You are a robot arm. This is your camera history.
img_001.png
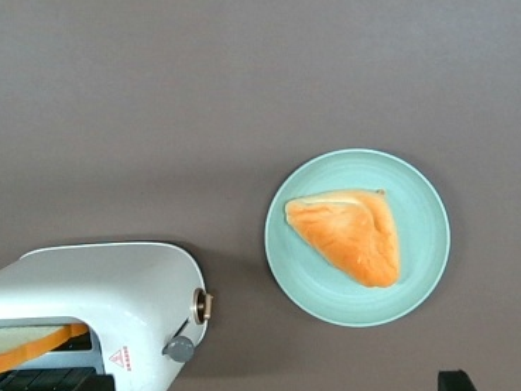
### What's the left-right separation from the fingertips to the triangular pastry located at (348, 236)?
0.040 meters to the right to line up with the triangular pastry located at (348, 236).

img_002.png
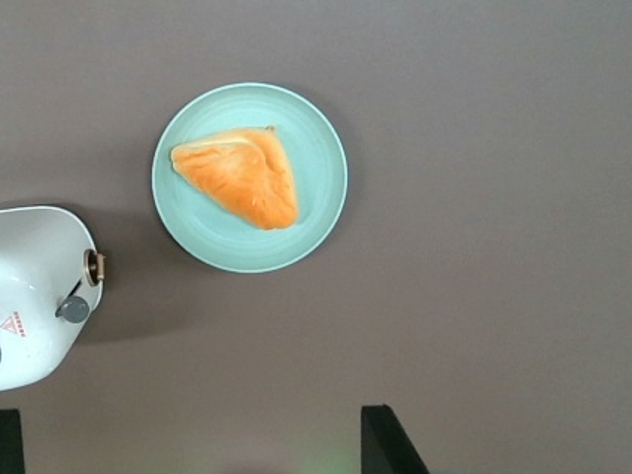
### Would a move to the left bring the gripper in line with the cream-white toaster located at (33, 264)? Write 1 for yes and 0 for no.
1

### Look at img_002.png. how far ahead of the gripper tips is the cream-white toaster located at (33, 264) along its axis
Approx. 0.337 meters.

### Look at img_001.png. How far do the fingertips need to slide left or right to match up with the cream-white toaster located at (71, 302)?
Probably 0.209 meters to the left.

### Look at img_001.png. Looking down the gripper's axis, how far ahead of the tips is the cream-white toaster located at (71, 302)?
Roughly 0.314 meters ahead of the tips.

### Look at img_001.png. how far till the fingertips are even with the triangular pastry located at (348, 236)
About 0.409 meters.

